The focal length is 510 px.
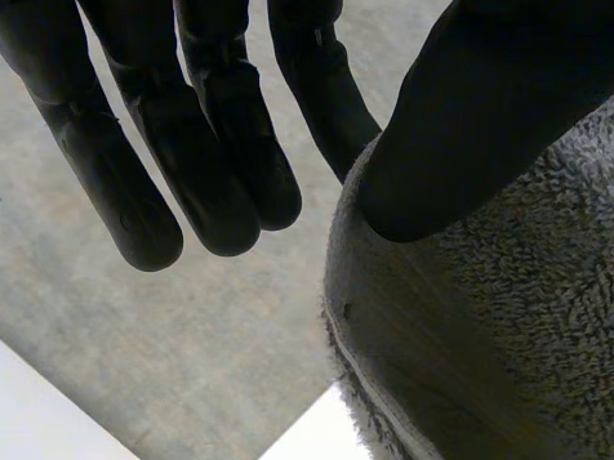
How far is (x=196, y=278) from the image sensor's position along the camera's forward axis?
2.109ft

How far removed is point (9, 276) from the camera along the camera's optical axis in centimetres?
59.9

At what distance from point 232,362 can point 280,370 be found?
6.5cm

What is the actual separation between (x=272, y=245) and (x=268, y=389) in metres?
0.196

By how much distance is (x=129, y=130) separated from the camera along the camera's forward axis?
615 mm

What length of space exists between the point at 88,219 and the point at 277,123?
0.265 metres

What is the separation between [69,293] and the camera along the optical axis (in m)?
0.614

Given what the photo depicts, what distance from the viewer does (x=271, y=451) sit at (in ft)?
2.158

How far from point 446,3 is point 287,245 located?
38.0 cm

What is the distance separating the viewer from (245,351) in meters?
0.661

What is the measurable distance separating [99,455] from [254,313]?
251mm

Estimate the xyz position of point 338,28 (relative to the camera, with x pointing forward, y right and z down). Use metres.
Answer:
(0.660, 0.039, -0.255)

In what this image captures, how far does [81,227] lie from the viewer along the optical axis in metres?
0.612

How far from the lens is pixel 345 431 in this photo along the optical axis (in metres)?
0.568

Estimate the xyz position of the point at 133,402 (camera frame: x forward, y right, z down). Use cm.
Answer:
(63.7, -22.6, 22.5)

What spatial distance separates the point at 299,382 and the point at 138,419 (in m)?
0.218

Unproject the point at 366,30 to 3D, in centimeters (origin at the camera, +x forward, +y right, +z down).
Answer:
(66.7, 7.6, -25.5)

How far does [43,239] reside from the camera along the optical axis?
1.984 ft
